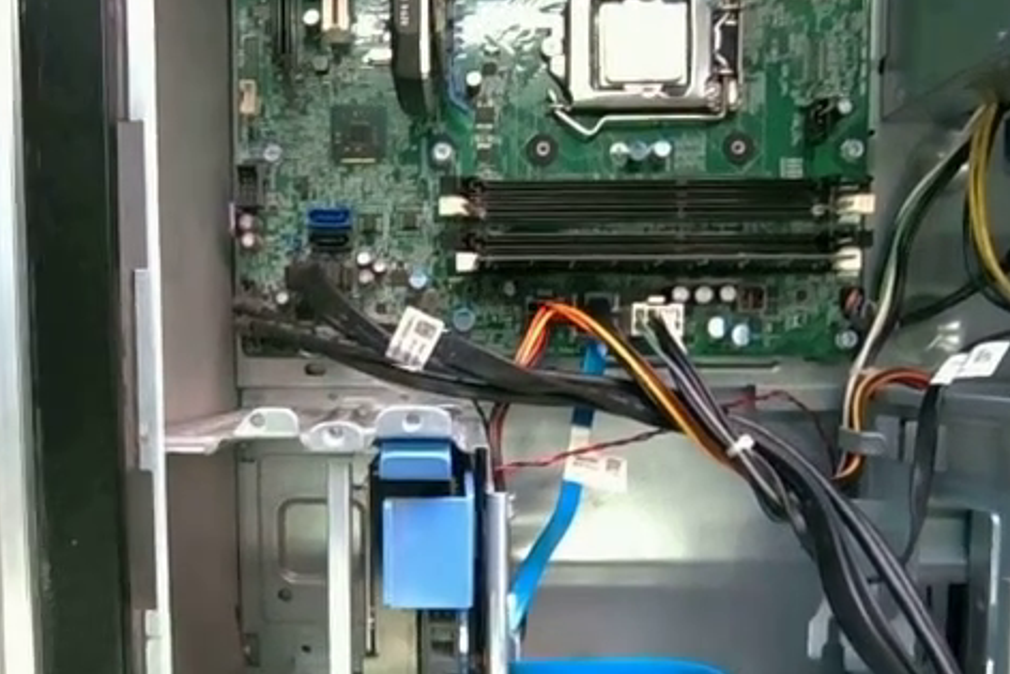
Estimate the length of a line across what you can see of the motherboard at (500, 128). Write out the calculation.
Real span ≈ 24.3 cm
Edges: (236, 128), (867, 128)
Span in the image = 867 - 236 = 631 px
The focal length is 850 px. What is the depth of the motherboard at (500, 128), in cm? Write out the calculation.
Distance = focal length · real span / span in the image = 850 · 24.3 / 631 = 32.7 cm
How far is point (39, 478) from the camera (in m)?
0.183
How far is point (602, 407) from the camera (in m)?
0.282
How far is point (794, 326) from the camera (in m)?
0.328
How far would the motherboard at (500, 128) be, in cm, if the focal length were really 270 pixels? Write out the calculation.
Distance = focal length · real span / span in the image = 270 · 24.3 / 631 = 10.4 cm
